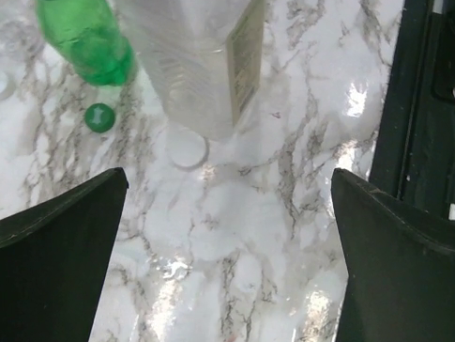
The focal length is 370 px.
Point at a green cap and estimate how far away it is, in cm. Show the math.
Location: (99, 116)
Edges: (89, 107), (110, 128)
Apparent size = √((110 − 89)² + (128 − 107)²) = 30 px
Real size ≈ 3.1 cm
Distance from the camera = focal length × real size ÷ apparent size = 370 × 3.1 ÷ 30 = 38.2 cm
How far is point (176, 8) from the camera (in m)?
0.20
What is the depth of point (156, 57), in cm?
25.4
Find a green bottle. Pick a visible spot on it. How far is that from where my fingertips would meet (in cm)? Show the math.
Where the fingertips would meet: at (226, 177), depth ≈ 14.9 cm
Green bottle: at (78, 23), depth ≈ 29.2 cm
Ahead = object depth − fingertip depth = 29.2 − 14.9 = 14.3 cm
Right of the fingertips ≈ -12.5 cm
Down from the fingertips ≈ -10.5 cm
Straight-line distance = √(ahead² + right² + down²) = √(14.3² + (-12.5)² + (-10.5)²) = 21.7 cm
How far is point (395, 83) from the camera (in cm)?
40.9
